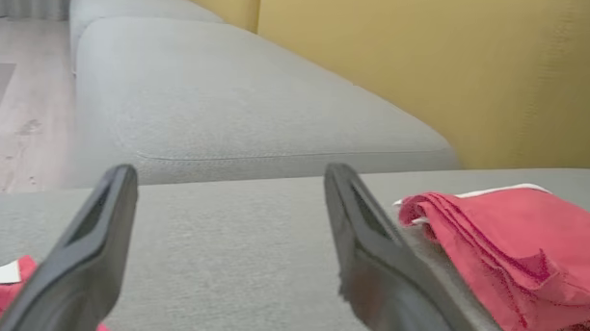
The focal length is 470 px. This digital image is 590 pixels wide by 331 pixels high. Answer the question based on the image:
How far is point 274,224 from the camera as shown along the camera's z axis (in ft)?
1.238

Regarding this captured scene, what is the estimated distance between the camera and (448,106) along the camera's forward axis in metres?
0.867

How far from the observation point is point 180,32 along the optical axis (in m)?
1.223

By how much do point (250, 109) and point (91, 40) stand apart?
2.288 feet

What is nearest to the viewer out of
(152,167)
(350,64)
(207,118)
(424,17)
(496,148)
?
(152,167)

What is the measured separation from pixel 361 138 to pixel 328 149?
6.8 cm

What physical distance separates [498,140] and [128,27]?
94.9 cm

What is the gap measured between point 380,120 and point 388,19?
1.089 feet

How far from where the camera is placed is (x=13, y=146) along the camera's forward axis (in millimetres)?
1256

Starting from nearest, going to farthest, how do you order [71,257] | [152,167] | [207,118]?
[71,257], [152,167], [207,118]

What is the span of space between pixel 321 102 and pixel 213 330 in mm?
578

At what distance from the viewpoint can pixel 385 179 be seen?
19.98 inches

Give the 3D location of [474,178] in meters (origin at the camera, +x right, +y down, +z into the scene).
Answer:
(0.200, 0.014, 0.559)

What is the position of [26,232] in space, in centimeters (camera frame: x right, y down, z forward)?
(-19.4, 4.9, 32.0)

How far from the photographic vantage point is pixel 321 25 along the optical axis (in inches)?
49.67

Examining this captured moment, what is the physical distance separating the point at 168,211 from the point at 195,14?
153.3 centimetres

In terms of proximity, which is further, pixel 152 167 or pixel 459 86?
pixel 459 86

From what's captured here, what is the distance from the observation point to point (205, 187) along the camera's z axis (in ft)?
1.435

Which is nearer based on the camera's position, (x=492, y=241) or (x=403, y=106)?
(x=492, y=241)

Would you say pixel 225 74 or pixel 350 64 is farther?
pixel 350 64

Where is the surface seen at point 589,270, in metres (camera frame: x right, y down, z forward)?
(0.170, 0.061, 0.297)

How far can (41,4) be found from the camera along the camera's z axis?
3129 millimetres

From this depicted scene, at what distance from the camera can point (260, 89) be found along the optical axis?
783 mm
